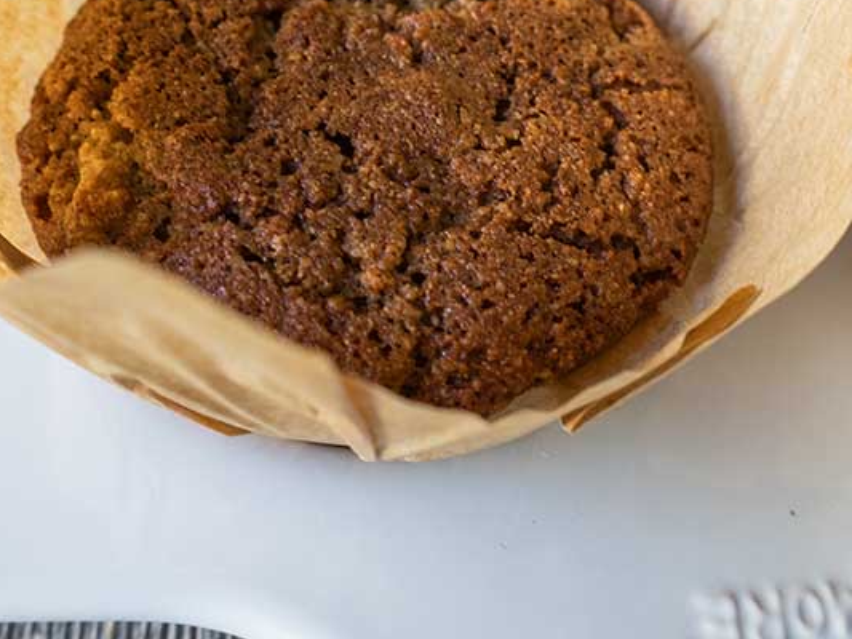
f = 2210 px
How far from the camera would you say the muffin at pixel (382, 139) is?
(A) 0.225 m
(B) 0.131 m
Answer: A
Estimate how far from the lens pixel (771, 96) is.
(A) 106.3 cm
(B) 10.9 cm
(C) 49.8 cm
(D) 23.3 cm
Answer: D
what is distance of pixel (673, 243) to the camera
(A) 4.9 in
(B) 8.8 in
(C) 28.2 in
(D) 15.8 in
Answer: B
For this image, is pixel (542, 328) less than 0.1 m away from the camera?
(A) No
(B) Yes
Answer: A
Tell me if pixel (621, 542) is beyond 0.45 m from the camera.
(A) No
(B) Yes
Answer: A
